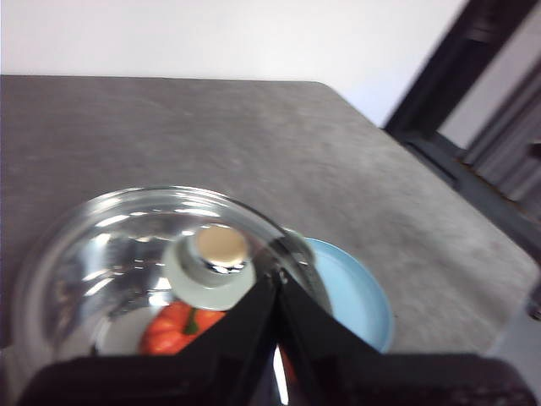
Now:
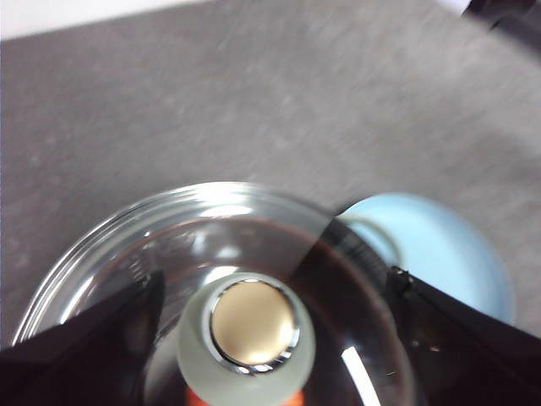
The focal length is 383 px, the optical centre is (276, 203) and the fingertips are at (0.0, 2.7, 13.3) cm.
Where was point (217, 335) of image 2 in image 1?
[197, 248]
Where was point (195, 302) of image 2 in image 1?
[178, 243]
